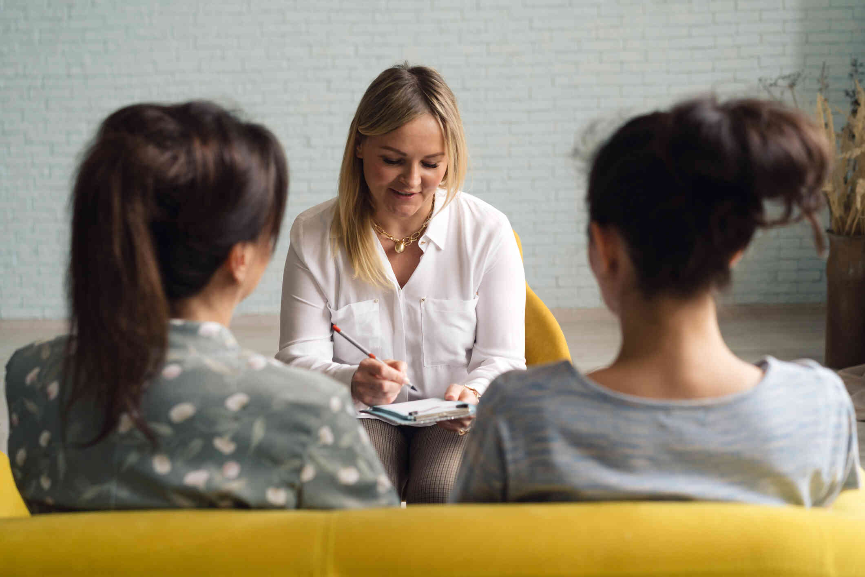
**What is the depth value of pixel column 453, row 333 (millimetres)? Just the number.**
2491

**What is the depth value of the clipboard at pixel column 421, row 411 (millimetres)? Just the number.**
2216

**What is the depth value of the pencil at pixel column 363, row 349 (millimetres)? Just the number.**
2402

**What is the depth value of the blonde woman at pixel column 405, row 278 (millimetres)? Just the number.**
2507

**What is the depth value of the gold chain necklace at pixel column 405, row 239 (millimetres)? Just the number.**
2524

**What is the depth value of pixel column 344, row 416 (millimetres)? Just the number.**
1635

